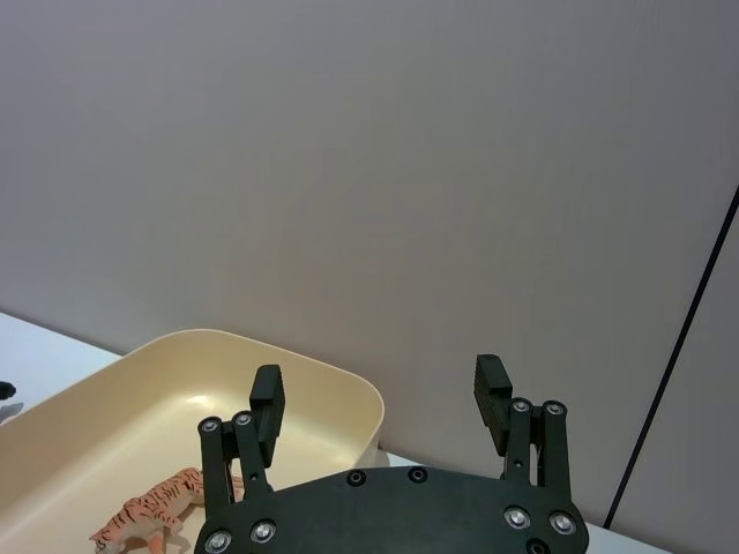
Need depth of the box located at column 290, row 368 from the camera. (Unit: inches)

By my estimate, the box located at column 290, row 368 is 17.2 in from the camera.

Depth reading at the surface at column 229, row 44 in inches?

The camera is separated from the surface at column 229, row 44 by 14.5 in.

Give the depth of the surface at column 648, row 261 relative to the camera. (Unit: inches)

From the lens, the surface at column 648, row 261 is about 12.4 in away.

Looking at this photo, what's the depth of the surface at column 261, row 132 in inches?

The distance between the lens and the surface at column 261, row 132 is 15.1 in.

Determine whether the surface at column 300, row 227 or the surface at column 84, row 314 is closer to the camera.

Between the surface at column 300, row 227 and the surface at column 84, row 314, the one closer to the camera is the surface at column 300, row 227.

Tell me if the surface at column 351, row 110 is beyond 6.1 in from the camera. True or false?

true

How far off is the surface at column 592, row 357 from whoever took this picture in inches?

The scene depth at the surface at column 592, row 357 is 13.8 in.

